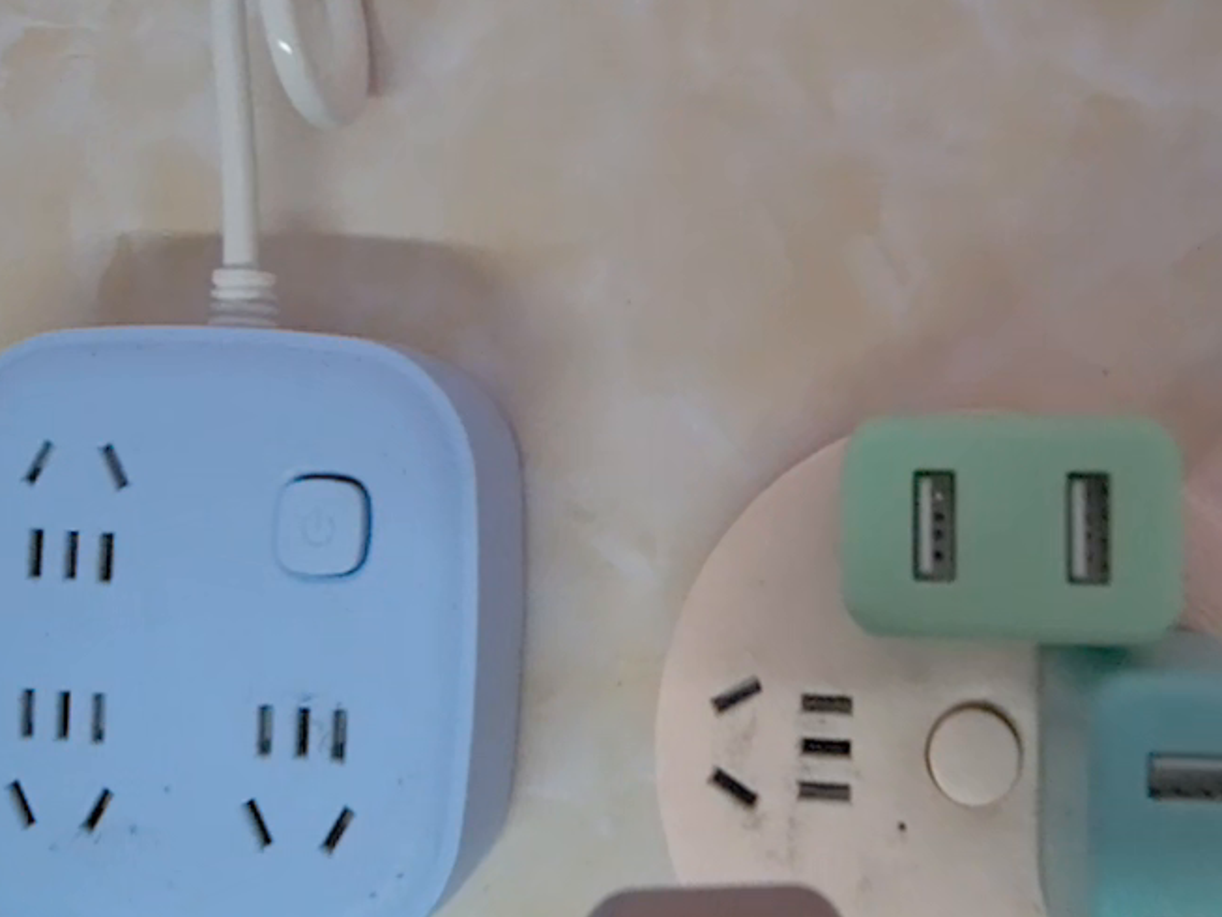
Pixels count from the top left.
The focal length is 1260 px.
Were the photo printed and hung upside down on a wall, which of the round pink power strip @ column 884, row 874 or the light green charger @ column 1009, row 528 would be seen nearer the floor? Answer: the light green charger
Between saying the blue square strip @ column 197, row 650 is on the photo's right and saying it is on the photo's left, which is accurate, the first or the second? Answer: the second
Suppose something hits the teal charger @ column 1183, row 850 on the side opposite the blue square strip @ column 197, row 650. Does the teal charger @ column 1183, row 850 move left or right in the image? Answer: left
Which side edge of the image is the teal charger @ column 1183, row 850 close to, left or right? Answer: right
